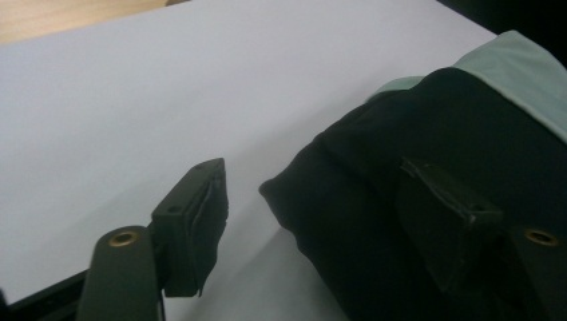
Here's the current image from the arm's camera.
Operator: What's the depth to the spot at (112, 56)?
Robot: 18 cm
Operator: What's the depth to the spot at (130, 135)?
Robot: 15 cm
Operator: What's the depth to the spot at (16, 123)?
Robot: 14 cm
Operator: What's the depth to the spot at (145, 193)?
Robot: 13 cm
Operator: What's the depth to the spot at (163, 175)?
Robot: 14 cm
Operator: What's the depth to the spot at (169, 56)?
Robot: 19 cm
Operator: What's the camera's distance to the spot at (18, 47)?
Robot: 16 cm
